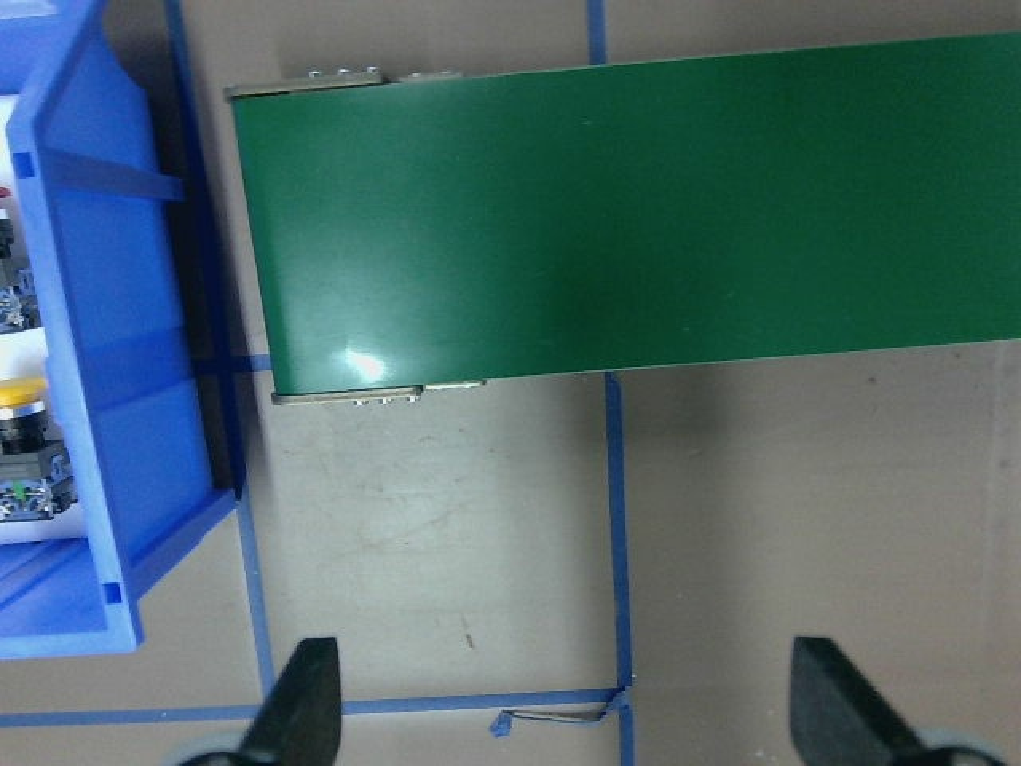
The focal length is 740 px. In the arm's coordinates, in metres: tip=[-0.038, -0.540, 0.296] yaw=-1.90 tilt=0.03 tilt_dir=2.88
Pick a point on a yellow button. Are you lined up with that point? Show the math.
Yellow button: at (19, 391)
Spot straight below the gripper: (537, 409)
Error right in the picture ≈ -0.284 m
Error up in the picture ≈ 0.028 m
Picture right, in the arm's axes = (cos(yaw), sin(yaw)) = (cos(-1.90), sin(-1.90)) = (-0.323, -0.946)
Picture up, in the arm's axes = (-sin(yaw), cos(yaw)) = (0.946, -0.323)
Move = error right × picture right + error up × picture up = -0.284 × (-0.323, -0.946) + 0.028 × (0.946, -0.323) = (0.118, 0.260) m
Target = tip + move = (-0.038, -0.540) + (0.118, 0.260) = (0.080, -0.280) m
Distance to move = √(0.118² + 0.260²) = 0.286 m
Lined up (within 0.02 m)? 0.286 ≥ 0.02, so no
